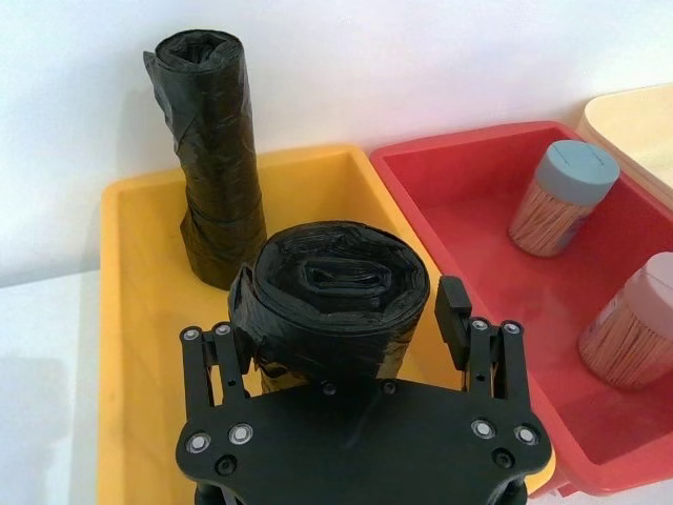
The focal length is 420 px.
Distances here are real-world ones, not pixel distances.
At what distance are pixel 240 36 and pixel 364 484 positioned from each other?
0.240 metres

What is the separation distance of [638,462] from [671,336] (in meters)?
0.089

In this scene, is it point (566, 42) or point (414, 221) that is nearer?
point (414, 221)

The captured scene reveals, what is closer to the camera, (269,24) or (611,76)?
(269,24)

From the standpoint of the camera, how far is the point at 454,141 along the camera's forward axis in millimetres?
340

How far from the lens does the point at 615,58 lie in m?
0.350

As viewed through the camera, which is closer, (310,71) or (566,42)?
(310,71)

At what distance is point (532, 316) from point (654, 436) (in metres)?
0.101

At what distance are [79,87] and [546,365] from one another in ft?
1.128

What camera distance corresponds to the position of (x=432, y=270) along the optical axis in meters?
0.242

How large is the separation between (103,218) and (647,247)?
382 millimetres

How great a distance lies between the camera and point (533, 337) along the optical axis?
301 mm

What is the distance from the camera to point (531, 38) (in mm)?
304

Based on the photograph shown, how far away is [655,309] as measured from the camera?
0.229 metres

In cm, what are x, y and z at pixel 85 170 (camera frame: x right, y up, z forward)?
(-16.7, 5.5, 27.3)

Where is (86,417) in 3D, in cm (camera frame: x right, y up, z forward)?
(-15.1, -9.9, 24.8)

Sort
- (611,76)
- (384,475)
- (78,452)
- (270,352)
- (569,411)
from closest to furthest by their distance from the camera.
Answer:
1. (384,475)
2. (270,352)
3. (78,452)
4. (569,411)
5. (611,76)

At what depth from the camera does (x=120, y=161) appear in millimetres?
277

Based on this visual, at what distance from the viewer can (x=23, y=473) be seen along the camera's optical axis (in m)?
0.225

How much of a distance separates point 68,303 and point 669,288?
0.386 m

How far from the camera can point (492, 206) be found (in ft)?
1.286

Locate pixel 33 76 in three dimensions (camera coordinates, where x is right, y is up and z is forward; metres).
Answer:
(-0.164, 0.097, 0.222)

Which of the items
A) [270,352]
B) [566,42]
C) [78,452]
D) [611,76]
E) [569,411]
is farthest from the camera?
[611,76]
